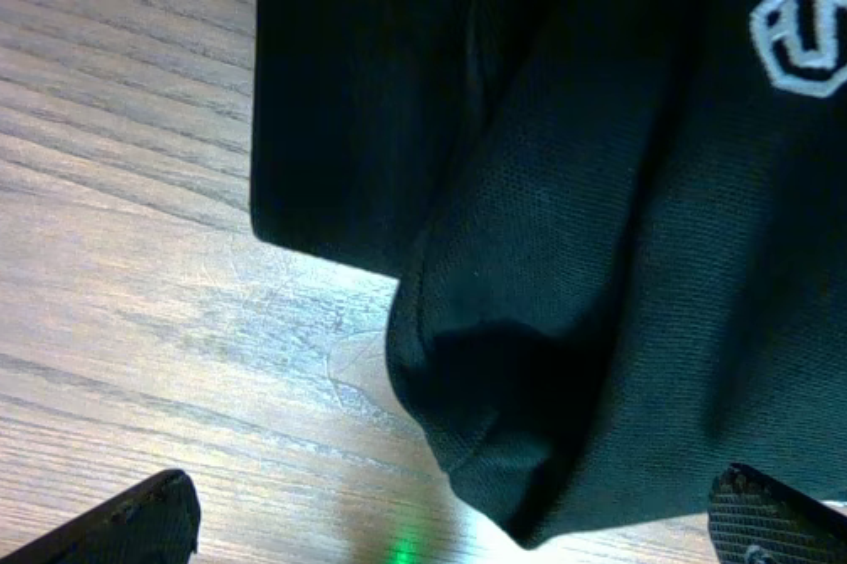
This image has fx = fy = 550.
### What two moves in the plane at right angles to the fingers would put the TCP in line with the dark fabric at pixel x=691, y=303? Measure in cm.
5.5 centimeters right, 1.8 centimeters up

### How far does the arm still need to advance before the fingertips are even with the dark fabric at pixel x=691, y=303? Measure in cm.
4.1 centimeters

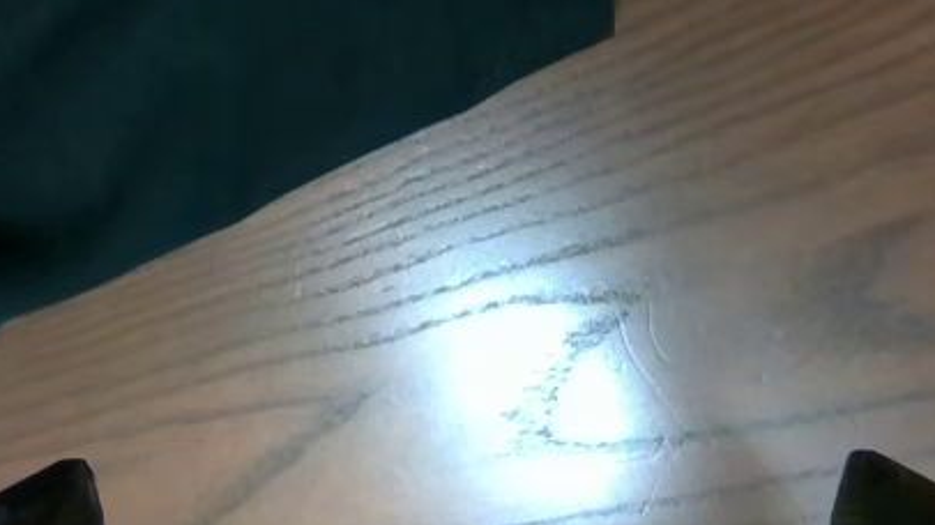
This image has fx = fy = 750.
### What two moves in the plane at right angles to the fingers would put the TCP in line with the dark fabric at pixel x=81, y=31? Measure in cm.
10.2 centimeters left, 4.1 centimeters up

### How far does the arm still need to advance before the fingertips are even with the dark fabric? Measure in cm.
13.1 centimeters

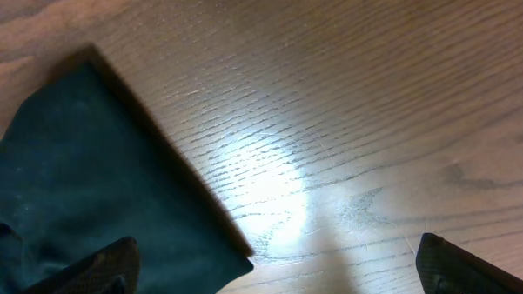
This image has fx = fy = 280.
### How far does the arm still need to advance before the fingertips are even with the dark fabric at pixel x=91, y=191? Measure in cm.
11.1 centimeters

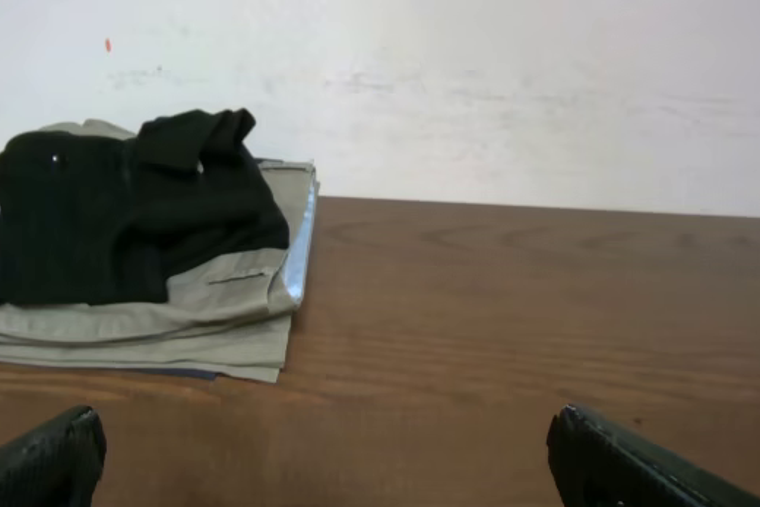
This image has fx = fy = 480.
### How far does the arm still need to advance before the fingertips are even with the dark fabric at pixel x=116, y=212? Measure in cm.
24.7 centimeters

